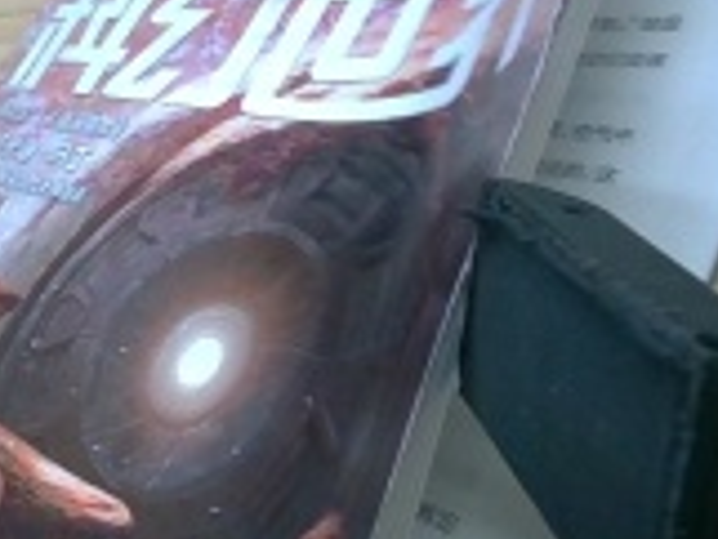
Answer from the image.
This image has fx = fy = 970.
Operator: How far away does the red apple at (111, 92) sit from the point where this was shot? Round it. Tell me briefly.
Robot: I don't see the red apple anywhere in the frame.
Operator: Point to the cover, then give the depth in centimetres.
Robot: (238, 207), 18 centimetres
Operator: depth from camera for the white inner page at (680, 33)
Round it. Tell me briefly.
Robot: In camera coordinates, the white inner page at (680, 33) has a depth of 16 centimetres.
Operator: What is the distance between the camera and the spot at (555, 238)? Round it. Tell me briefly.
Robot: The spot at (555, 238) sits 9 centimetres from the camera.
